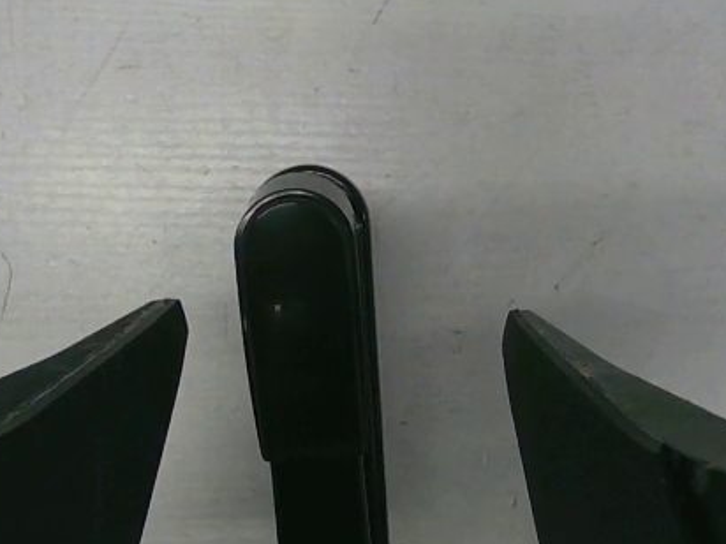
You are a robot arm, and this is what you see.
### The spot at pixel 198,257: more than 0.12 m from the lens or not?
yes

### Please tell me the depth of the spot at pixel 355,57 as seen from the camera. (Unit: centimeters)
It's about 20.8 cm away.

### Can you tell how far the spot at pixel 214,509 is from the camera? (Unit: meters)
I'd estimate 0.218 m.

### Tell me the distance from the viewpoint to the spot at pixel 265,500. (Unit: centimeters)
The spot at pixel 265,500 sits about 21.8 cm away.

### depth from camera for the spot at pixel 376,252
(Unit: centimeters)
Roughly 21.2 cm from the viewpoint.

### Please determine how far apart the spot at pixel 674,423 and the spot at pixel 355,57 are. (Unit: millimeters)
About 154 mm, straight-line.

